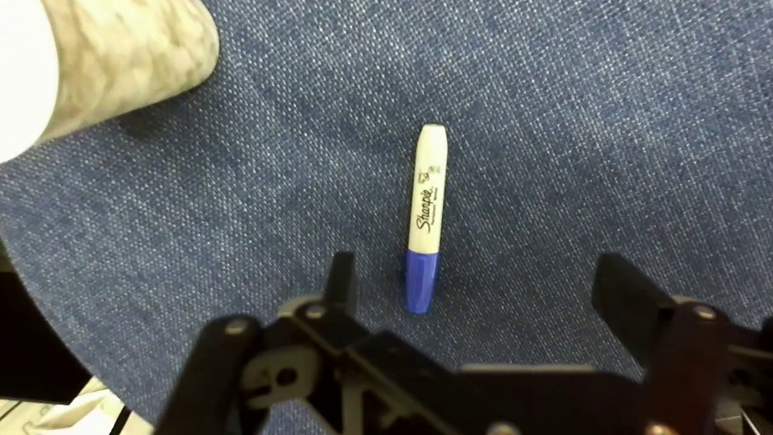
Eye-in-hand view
After a 90-degree clockwise rotation of the image, is the marker at <433, 142> positioned below or above the cup at <100, 56>?
below
In a depth image where larger numbers mean farther from the camera, which would have the smaller value, the cup at <100, 56> or the marker at <433, 142>?
the cup
If this scene were split into depth-ordered layers for compositing, would the layer for the cup at <100, 56> sit below the layer for the marker at <433, 142>?
no
If this photo were cropped to just its left half, would most of the cup at <100, 56> survive the crop?
yes
To crop the cup at <100, 56> out of the photo while keeping the marker at <433, 142>, which edge should you trim from: bottom or top?
top
